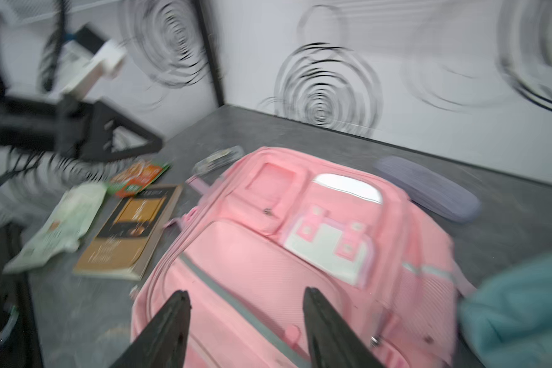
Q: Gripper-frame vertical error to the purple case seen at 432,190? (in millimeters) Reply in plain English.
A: The gripper's vertical error to the purple case seen at 432,190, expressed in its own frame, is 87 mm down.
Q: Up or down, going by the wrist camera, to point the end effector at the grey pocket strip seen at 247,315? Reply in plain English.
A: Judging by the wrist camera, the tool tip reaches alignment with the grey pocket strip seen at 247,315 by moving down.
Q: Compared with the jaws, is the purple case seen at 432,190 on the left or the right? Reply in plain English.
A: To reach the purple case seen at 432,190, the hand has to go right.
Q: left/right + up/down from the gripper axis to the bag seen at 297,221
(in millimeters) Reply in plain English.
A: To line the gripper up with the bag seen at 297,221 in its own frame, it should move 84 mm to the right and 115 mm down.
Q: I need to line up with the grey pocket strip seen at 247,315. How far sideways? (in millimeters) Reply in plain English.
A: Measured sideways from the fingers, the position of the grey pocket strip seen at 247,315 is 4 mm to the right.
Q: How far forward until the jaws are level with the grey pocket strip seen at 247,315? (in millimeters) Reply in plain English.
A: Looking down the gripper's axis, the fingertips are behind the grey pocket strip seen at 247,315 by 89 mm.
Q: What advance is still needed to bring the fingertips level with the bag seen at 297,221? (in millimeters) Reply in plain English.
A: Ignoring sideways offset, the bag seen at 297,221 is ahead of the fingertips along the gripper's pointing direction by 202 mm.
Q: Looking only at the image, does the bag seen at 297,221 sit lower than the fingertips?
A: No.
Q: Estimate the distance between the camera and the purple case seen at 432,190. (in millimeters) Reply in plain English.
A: The distance between the lens and the purple case seen at 432,190 is 353 mm.
